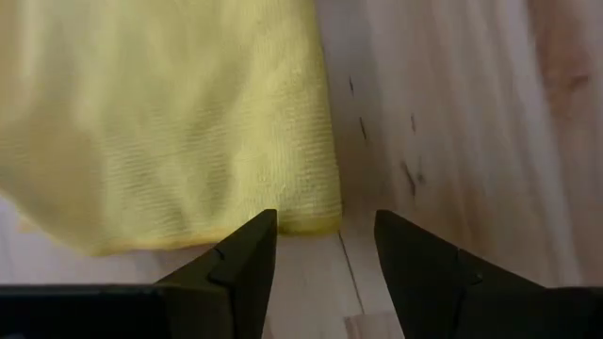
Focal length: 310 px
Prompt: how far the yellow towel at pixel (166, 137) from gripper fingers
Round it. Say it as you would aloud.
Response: eight centimetres

